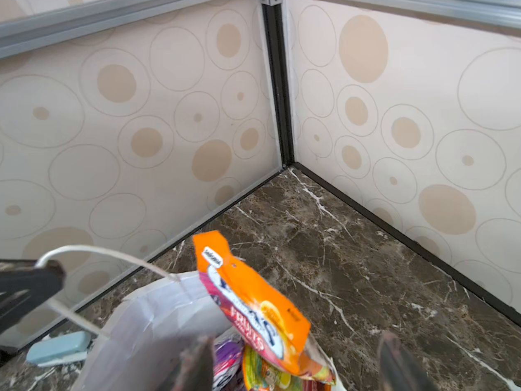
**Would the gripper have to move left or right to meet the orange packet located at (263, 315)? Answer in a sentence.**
The answer is left.

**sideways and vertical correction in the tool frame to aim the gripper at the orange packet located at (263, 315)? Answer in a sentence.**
It's 0.019 m left and 0.065 m down.

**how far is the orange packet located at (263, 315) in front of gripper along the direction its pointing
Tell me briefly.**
0.070 m along the approach axis.

